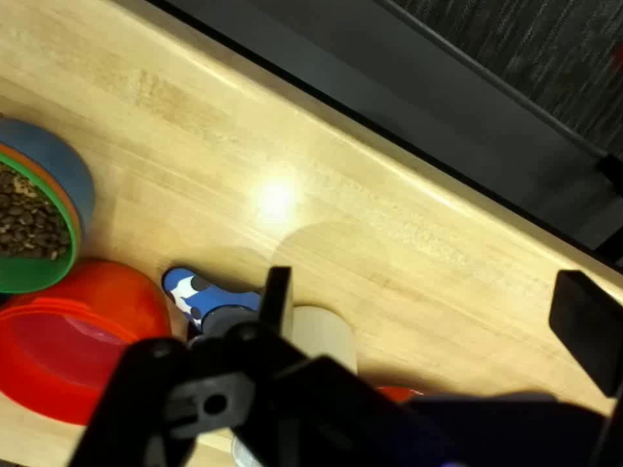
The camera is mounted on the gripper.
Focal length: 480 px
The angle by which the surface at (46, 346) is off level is 51°.
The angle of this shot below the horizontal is 54°.
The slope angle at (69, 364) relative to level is 44°.
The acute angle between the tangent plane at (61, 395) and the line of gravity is 28°.
